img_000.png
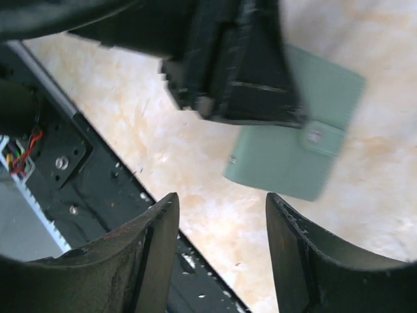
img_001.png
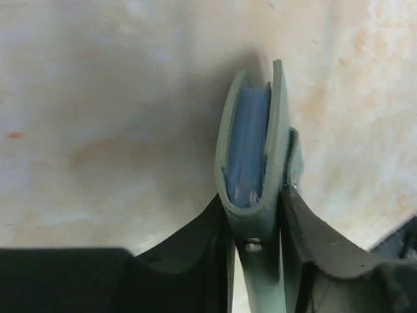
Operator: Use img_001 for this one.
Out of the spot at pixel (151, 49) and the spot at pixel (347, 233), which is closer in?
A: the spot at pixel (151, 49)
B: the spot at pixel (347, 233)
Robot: A
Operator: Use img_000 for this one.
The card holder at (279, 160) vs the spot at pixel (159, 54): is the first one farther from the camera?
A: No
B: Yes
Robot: B
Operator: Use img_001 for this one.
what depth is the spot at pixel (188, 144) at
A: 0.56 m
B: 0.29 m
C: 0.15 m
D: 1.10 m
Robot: C
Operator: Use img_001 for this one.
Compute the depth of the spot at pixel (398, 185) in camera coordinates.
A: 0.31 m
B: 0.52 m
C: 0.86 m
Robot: A
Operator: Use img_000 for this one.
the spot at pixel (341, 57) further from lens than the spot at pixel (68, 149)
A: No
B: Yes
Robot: A
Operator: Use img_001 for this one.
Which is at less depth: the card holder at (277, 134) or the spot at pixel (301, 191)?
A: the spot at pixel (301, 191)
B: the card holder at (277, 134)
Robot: B
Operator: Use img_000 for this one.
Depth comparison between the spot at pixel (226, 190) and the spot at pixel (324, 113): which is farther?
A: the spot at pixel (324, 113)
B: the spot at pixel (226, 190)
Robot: B
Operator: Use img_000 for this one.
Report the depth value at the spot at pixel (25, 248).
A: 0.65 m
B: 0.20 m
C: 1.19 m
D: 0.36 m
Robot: D
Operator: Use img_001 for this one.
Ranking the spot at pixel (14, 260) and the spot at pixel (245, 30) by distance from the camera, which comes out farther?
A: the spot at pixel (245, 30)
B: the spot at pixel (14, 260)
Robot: A
